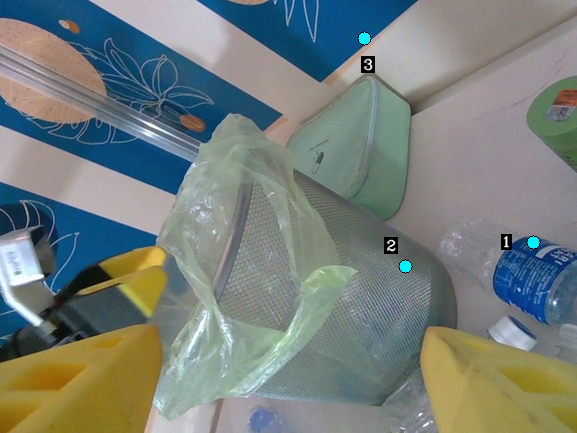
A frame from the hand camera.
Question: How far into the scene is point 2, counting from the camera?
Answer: 13.8 in

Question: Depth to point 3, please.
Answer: 20.1 in

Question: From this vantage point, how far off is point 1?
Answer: 11.5 in

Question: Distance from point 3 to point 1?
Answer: 14.5 in

